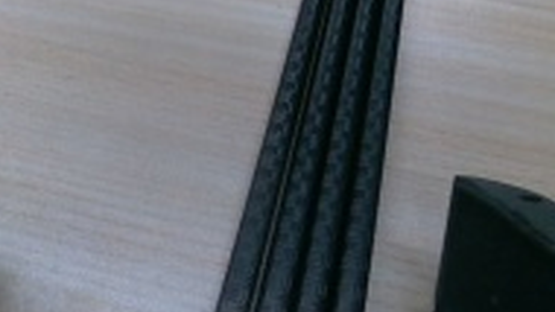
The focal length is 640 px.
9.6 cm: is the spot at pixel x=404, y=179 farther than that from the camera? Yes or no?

yes

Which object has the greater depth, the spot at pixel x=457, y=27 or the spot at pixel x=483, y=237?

spot at pixel x=457, y=27

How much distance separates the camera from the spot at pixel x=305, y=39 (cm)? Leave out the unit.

13.6

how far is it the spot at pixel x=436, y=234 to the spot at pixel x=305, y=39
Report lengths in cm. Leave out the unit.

4.7

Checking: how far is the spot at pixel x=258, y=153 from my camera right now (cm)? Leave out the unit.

12.1

